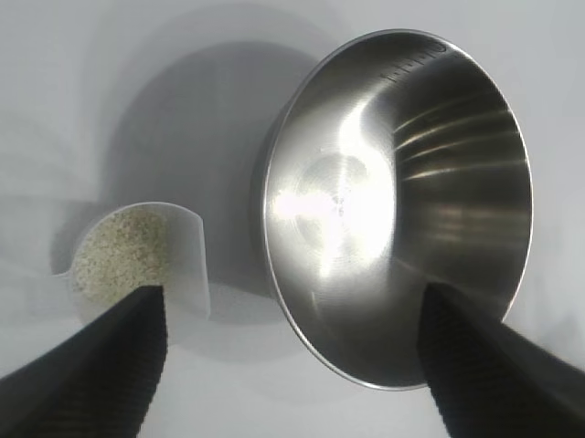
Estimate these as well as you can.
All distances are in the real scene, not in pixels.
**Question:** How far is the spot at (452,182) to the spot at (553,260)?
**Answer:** 21.9 cm

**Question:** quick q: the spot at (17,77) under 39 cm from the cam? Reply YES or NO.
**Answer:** YES

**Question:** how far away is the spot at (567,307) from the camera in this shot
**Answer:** 48.8 cm

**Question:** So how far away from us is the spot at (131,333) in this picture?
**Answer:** 9.9 cm

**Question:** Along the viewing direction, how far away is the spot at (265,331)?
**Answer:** 35.0 cm

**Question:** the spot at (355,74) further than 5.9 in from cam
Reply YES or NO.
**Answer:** YES

